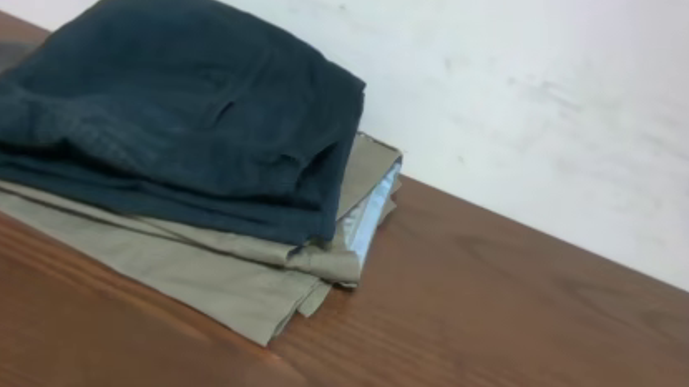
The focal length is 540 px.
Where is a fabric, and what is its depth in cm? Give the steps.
Pixel: (173, 115)
Endpoints: (18, 63), (347, 153)
Apparent size = √((347 - 18)² + (153 - 63)²) = 341 px
True size ≈ 25.2 cm
Depth = focal length × true size / apparent size = 540 × 25.2 / 341 = 39.9 cm
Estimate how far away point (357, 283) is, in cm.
42.0
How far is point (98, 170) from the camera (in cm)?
36.2
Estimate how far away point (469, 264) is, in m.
0.504
